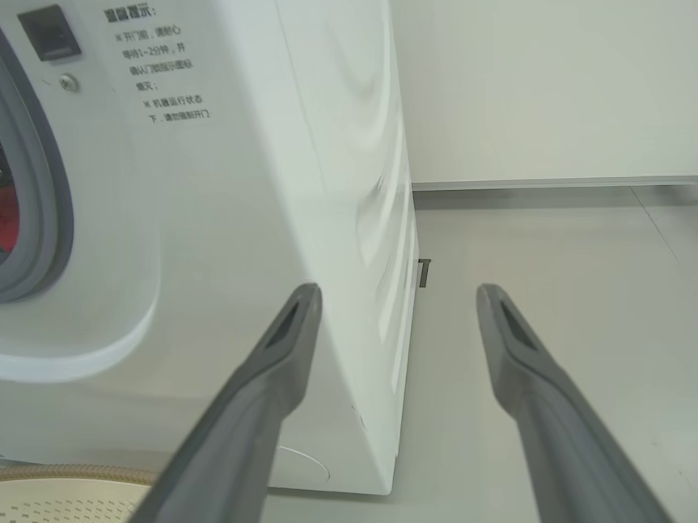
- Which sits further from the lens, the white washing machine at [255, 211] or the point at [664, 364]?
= point at [664, 364]
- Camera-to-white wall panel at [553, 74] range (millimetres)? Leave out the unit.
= 613
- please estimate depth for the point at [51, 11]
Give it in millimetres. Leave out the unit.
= 170
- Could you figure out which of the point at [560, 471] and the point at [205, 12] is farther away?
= point at [205, 12]
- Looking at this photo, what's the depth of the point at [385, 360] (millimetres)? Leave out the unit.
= 388
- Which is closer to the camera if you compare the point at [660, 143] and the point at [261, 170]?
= point at [261, 170]
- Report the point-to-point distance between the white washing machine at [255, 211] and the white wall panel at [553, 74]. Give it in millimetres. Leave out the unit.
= 627
